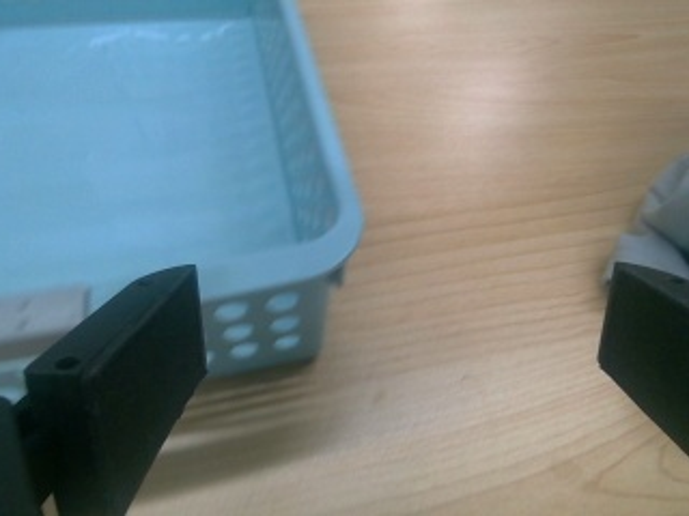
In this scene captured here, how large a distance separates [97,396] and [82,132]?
24.2 cm

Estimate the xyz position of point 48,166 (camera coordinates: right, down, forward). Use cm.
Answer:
(-15.3, -4.7, 24.2)

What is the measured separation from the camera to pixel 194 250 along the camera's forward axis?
220mm

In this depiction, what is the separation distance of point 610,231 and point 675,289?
7.26 inches

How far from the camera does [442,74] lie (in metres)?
0.311

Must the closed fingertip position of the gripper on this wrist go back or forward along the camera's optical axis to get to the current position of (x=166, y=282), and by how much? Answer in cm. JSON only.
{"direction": "back", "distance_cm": 2.9}

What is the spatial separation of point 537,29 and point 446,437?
32.2cm

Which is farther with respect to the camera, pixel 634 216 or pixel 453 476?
pixel 634 216

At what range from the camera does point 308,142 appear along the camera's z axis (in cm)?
19.0

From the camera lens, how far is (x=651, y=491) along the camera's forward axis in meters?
0.170

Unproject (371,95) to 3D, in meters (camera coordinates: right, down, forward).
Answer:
(0.017, -0.102, 0.293)

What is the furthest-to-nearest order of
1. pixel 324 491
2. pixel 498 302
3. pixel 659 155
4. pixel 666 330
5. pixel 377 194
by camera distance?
pixel 659 155 > pixel 377 194 > pixel 498 302 > pixel 324 491 > pixel 666 330

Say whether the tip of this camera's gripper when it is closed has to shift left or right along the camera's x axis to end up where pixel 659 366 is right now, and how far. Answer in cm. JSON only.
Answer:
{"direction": "right", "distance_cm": 4.1}

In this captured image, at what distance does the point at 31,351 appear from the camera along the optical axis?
126mm

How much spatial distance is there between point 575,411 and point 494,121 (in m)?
0.177

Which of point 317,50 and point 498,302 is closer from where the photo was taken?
point 498,302

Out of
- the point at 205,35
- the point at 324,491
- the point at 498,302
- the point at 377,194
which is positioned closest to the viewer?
the point at 324,491

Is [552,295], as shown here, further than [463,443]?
Yes

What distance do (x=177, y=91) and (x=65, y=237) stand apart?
0.376 feet

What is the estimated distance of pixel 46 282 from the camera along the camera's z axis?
0.206 m

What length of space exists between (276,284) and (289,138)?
0.112 meters

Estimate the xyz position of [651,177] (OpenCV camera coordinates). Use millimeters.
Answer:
(178, -47, 266)

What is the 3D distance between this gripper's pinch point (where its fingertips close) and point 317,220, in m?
0.078

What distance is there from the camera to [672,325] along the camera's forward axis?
0.074 m

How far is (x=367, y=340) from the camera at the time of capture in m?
0.197

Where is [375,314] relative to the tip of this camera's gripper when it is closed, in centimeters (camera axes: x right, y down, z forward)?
(0.2, 1.7, 9.1)

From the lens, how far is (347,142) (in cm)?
26.6
